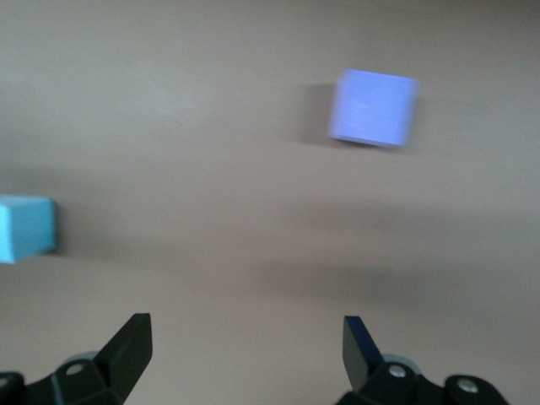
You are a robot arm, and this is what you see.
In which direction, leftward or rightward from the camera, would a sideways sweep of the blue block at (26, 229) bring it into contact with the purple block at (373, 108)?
rightward
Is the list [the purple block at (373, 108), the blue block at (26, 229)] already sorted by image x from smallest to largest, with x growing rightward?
no
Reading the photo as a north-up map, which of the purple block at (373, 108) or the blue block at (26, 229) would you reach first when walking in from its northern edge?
the purple block
